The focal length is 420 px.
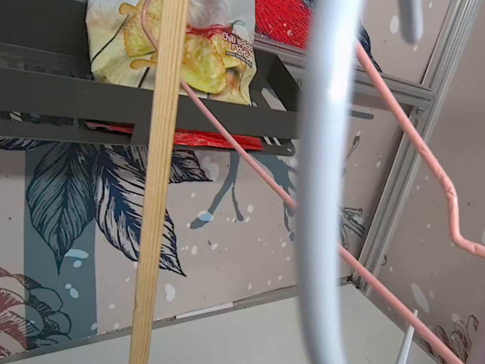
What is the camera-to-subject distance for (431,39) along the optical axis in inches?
30.85

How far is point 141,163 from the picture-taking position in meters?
0.65

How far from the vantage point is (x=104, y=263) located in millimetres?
673

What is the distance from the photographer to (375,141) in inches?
33.65

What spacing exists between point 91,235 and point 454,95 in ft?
2.21

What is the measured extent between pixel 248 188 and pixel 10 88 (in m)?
0.45

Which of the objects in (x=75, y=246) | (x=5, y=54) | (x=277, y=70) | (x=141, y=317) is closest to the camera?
(x=141, y=317)

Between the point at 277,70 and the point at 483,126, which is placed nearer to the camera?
the point at 277,70

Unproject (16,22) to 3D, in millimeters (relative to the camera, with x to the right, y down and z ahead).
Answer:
(-195, -130, 451)

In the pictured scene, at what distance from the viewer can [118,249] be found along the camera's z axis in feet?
2.23

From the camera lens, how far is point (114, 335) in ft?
2.23

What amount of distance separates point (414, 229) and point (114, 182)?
0.59 meters

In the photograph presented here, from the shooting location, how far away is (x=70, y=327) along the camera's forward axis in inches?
26.22

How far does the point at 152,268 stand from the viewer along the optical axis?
0.893ft

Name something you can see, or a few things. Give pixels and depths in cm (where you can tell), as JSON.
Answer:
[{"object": "white wire hanger", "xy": [320, 189]}, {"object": "wooden rack", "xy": [156, 189], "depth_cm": 25.6}]

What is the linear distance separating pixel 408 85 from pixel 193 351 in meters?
0.56

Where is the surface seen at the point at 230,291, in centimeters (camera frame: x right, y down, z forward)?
(-1.7, 19.6, 80.8)

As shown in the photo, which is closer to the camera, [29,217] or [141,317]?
[141,317]
